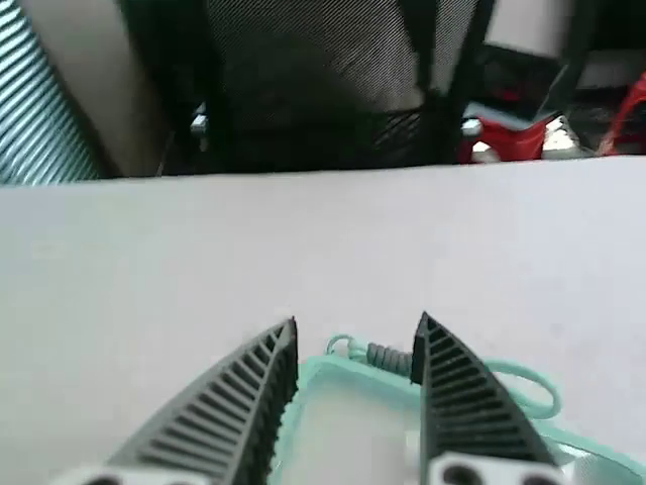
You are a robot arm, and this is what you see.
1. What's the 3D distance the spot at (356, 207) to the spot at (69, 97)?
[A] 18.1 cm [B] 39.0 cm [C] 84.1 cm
[C]
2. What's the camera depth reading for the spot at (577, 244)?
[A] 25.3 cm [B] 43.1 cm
[B]
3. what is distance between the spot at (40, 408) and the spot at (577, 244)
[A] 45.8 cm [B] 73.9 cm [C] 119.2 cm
[A]
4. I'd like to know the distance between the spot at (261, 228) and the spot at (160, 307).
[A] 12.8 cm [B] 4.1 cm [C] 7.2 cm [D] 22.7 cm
[A]
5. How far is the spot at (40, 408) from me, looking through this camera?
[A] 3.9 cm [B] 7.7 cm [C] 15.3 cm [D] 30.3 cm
[D]
